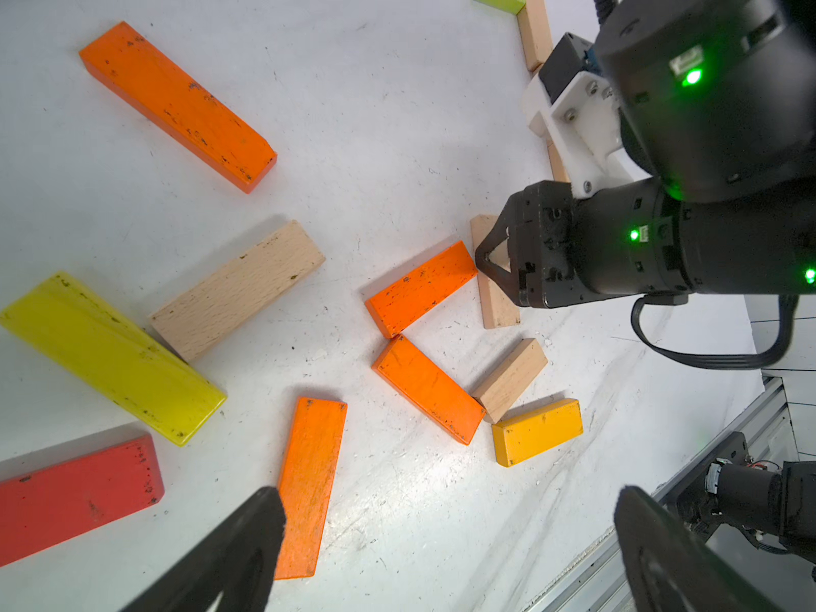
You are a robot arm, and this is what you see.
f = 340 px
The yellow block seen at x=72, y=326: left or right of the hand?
left
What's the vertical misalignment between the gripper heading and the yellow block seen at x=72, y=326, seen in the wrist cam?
up 1.1 cm
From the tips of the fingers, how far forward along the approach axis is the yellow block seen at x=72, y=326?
7.3 cm
